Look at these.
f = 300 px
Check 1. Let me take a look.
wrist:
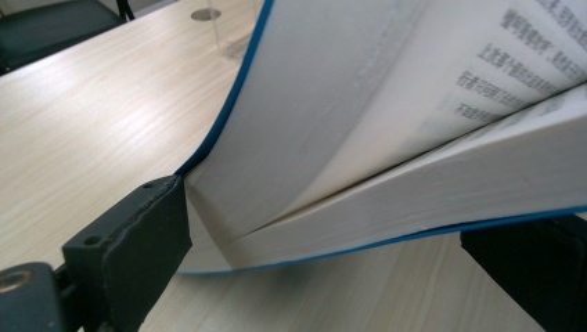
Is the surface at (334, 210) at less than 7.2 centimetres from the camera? nope
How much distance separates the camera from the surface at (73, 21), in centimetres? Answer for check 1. 101.6 centimetres
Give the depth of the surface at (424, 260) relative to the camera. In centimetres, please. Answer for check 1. 20.4 centimetres
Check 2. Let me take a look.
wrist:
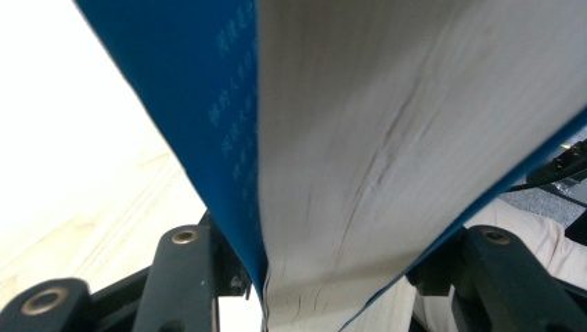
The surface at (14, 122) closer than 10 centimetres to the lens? nope
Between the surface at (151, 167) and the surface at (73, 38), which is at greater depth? the surface at (73, 38)
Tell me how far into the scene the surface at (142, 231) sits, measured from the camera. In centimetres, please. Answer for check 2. 23.0 centimetres
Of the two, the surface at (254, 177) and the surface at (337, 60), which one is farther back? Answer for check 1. the surface at (254, 177)
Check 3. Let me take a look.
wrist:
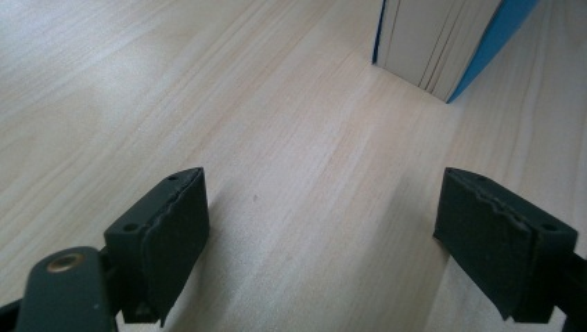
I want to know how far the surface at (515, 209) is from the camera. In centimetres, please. 6.4 centimetres
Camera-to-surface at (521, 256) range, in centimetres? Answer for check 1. 7.4 centimetres
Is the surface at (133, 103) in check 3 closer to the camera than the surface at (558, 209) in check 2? yep
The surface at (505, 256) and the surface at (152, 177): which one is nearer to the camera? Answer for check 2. the surface at (505, 256)
